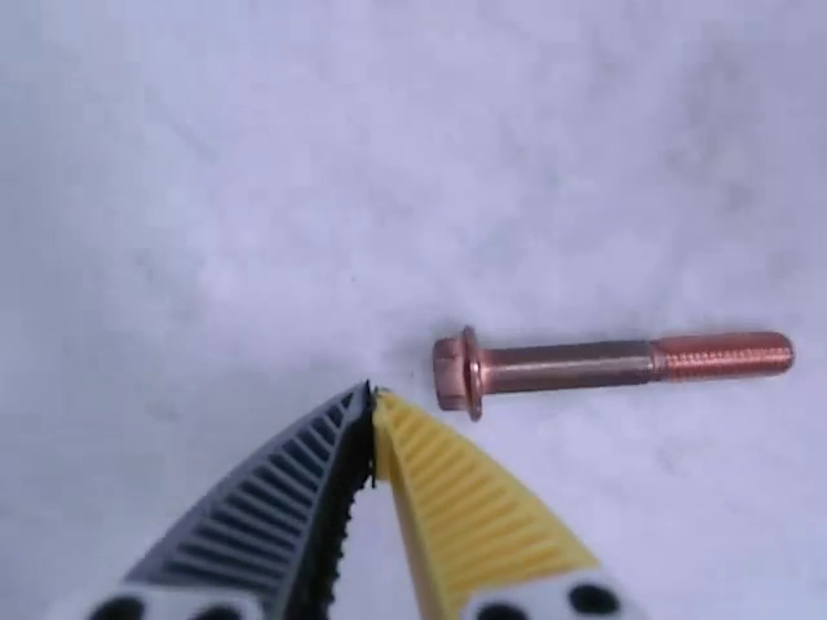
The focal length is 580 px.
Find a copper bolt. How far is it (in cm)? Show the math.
Pixel: (607, 366)
Opposite edges: (434, 373), (738, 377)
Size in the image = √((738 - 434)² + (377 - 373)²) = 304 px
Real size ≈ 6.6 cm
Depth = focal length × real size / size in the image = 580 × 6.6 / 304 = 12.6 cm
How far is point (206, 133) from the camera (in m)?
0.124
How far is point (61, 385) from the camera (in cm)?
14.9
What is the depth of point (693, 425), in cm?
13.8
